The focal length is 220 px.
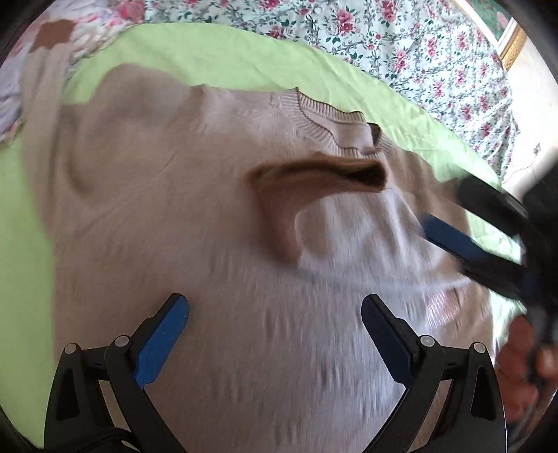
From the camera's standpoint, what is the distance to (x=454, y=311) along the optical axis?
18.7 centimetres

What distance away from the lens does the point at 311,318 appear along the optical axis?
0.136m

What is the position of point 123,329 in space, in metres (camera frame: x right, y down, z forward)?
(-0.086, 0.053, 0.091)

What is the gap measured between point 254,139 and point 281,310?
0.146 m

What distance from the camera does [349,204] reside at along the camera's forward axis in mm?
186

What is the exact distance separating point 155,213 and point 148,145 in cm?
6.2

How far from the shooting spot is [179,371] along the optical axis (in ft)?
0.309

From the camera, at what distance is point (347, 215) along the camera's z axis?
0.182 metres

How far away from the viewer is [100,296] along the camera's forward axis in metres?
0.092

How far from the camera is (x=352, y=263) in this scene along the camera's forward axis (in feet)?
0.546

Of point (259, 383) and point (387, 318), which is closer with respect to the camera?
point (387, 318)

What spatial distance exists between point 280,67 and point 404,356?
0.349 meters

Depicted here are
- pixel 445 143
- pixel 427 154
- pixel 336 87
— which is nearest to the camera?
pixel 336 87

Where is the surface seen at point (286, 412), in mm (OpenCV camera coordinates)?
(6, 110, 101)

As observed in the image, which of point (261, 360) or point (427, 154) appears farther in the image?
point (427, 154)

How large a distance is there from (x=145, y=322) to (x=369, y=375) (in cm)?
15.5

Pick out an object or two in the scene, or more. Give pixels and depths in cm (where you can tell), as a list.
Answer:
- green sheet [27, 227]
- beige knit sweater [174, 216]: 13.1 cm

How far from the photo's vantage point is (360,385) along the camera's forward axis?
0.123 meters
